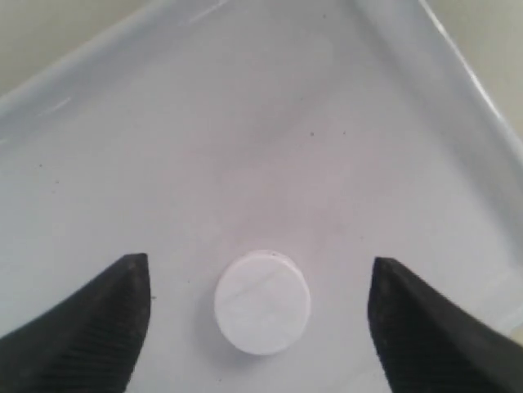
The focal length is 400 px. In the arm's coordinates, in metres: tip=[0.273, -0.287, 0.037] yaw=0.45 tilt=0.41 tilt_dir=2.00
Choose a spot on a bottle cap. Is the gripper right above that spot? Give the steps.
Bottle cap: at (262, 301)
Spot straight below the gripper: (263, 262)
Gap right in the image ≈ 0.001 m
Gap up in the image ≈ -0.015 m
Image right, in the arm's axes = (cos(yaw), sin(yaw)) = (cos(0.45), sin(0.45)) = (0.900, 0.435)
Image up, in the arm's axes = (-sin(yaw), cos(yaw)) = (-0.435, 0.900)
Move = gap right × image right + gap up × image up = 0.001 × (0.900, 0.435) + (-0.015) × (-0.435, 0.900) = (0.007, -0.013) m
Goal = tip + move = (0.273, -0.287) + (0.007, -0.013) = (0.280, -0.300) m
Distance to move = √(0.007² + (-0.013)²) = 0.015 m
Lined up (within 0.02 m)? 0.015 < 0.02, so yes
